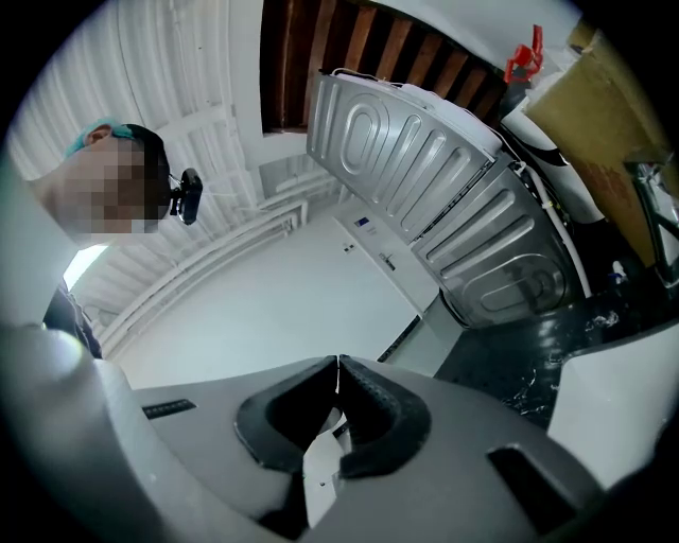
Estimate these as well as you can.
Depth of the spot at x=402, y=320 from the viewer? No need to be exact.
205 cm.
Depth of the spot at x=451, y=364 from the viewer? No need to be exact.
31 cm.
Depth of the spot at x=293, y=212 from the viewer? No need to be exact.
206 cm.
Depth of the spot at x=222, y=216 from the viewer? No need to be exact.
163 cm.
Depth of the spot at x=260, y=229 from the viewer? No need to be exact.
187 cm.
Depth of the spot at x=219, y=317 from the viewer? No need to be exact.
161 cm.
